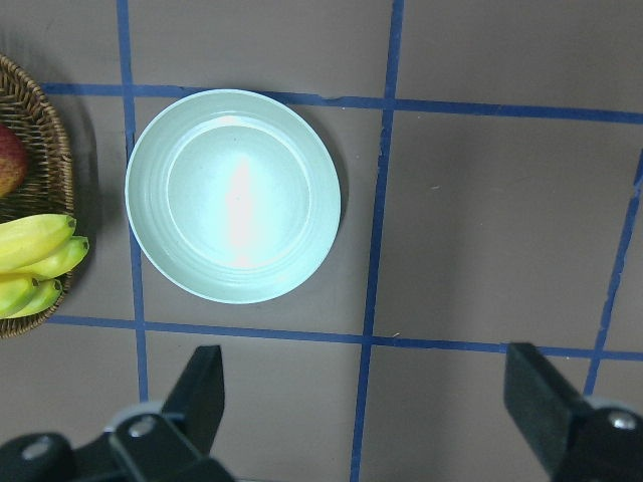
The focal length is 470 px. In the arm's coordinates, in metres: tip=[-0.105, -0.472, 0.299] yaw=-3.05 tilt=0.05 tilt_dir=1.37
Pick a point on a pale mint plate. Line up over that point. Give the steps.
Pale mint plate: pixel (233, 186)
Where the gripper would land: (352, 201)
Offset right in the image ≈ -0.113 m
Offset up in the image ≈ 0.017 m
Image right, in the arm's axes = (cos(yaw), sin(yaw)) = (cos(-3.05), sin(-3.05)) = (-0.996, -0.091)
Image up, in the arm's axes = (-sin(yaw), cos(yaw)) = (0.091, -0.996)
Move = offset right × image right + offset up × image up = -0.113 × (-0.996, -0.091) + 0.017 × (0.091, -0.996) = (0.114, -0.007) m
Target = tip + move = (-0.105, -0.472) + (0.114, -0.007) = (0.009, -0.479) m
Distance to move = √(0.114² + (-0.007)²) = 0.114 m
Lined up to begin with (within 0.02 m)? 0.114 ≥ 0.02, so no
